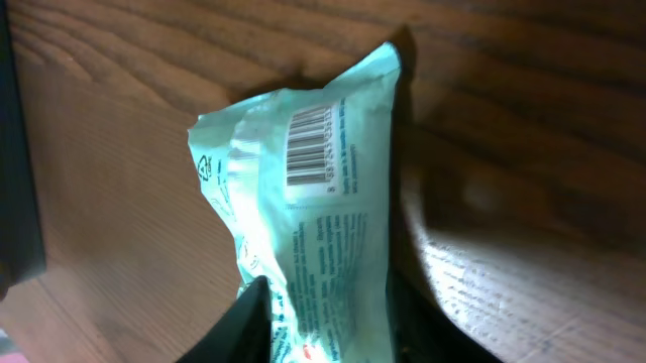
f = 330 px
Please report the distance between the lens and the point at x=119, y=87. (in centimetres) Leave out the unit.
18.6
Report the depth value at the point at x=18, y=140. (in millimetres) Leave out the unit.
274
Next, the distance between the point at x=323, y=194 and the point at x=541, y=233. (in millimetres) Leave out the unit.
63
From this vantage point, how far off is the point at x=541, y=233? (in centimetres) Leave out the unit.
9.2
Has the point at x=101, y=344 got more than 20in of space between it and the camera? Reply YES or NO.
NO
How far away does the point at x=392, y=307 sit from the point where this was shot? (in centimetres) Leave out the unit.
8.4
